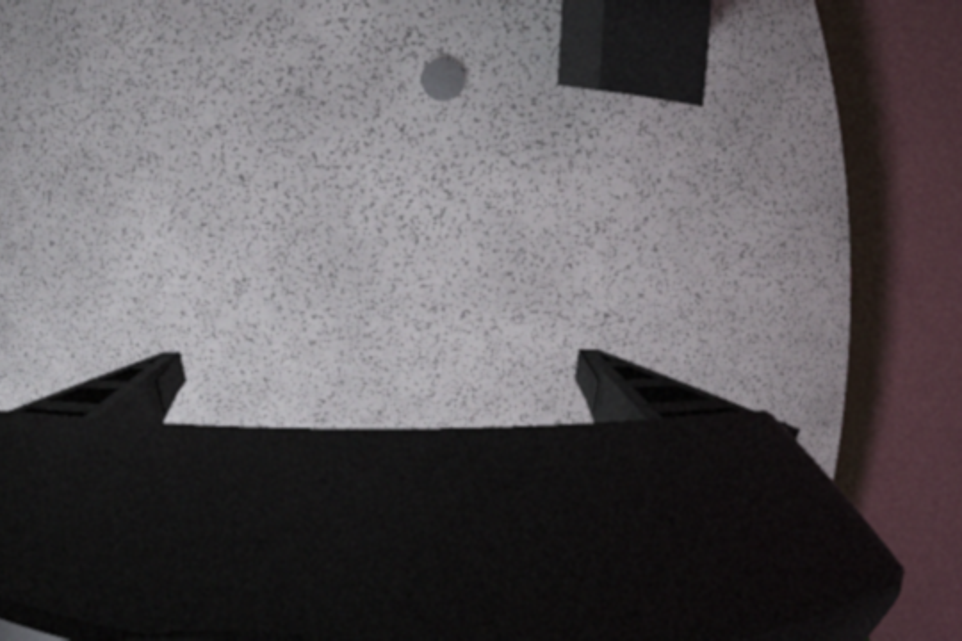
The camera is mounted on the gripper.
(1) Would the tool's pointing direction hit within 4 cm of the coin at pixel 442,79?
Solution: no
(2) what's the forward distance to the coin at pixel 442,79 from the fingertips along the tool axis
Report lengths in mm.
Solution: 148 mm
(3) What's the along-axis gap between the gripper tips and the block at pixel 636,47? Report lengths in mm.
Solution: 75 mm
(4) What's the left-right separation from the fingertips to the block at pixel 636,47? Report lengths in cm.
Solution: 9.5 cm right
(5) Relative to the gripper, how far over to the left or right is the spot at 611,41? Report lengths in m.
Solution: 0.084 m right
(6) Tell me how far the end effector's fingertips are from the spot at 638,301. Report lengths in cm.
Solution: 21.2 cm
